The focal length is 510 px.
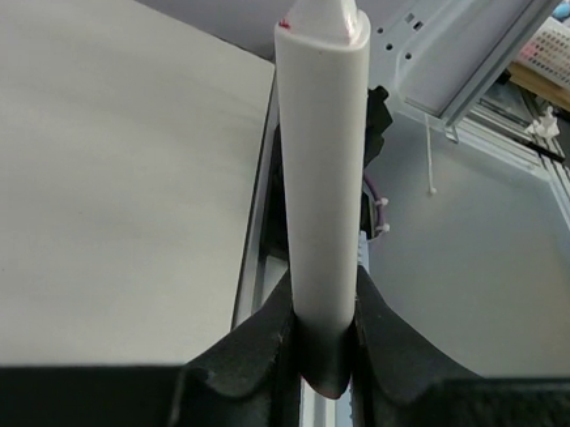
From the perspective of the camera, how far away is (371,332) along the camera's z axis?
95 millimetres

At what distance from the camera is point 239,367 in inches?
3.14

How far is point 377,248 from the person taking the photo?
1.808ft

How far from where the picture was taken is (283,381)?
81mm

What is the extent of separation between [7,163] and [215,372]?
41.5 cm

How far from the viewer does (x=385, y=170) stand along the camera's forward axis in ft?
2.157

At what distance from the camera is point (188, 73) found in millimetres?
614

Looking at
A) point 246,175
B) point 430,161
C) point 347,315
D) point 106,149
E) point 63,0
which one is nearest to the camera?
point 347,315

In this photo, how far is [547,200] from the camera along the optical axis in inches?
31.44

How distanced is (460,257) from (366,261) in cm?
14.8

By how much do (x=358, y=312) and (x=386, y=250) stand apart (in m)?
0.460

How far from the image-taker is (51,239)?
0.402 metres

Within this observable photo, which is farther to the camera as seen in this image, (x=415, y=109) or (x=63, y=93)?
(x=415, y=109)

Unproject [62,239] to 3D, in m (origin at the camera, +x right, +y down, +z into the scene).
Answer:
(-0.169, 0.020, 0.406)

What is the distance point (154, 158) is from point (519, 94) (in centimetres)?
85.2

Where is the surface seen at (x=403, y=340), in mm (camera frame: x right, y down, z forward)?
(21, 23, 90)

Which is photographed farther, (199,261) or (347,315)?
(199,261)

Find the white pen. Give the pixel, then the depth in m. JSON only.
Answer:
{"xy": [322, 159], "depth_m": 0.078}
